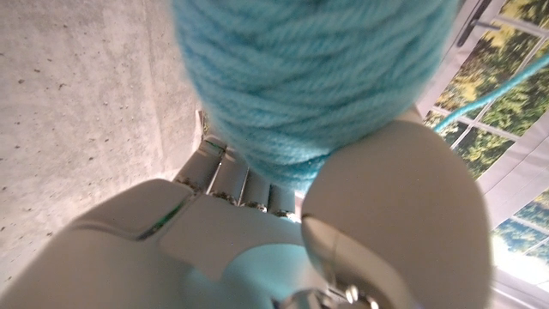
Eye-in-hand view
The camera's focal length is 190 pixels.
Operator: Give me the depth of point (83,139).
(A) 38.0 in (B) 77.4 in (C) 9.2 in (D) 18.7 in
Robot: (D) 18.7 in
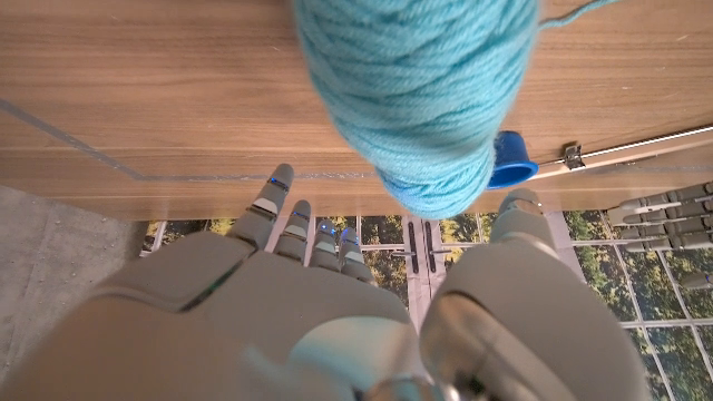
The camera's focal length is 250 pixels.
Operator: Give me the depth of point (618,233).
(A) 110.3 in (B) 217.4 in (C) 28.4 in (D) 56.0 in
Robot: (C) 28.4 in
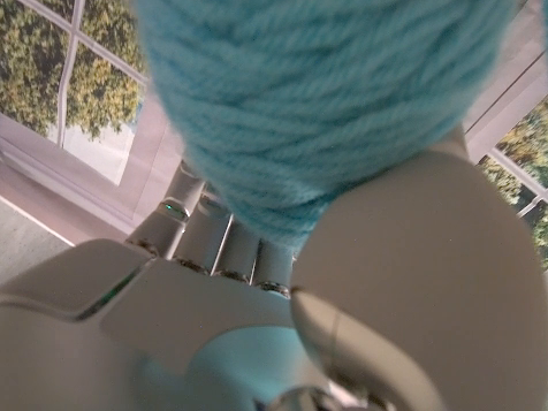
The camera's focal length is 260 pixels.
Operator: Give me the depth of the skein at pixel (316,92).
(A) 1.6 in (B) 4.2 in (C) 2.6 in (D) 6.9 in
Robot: (C) 2.6 in
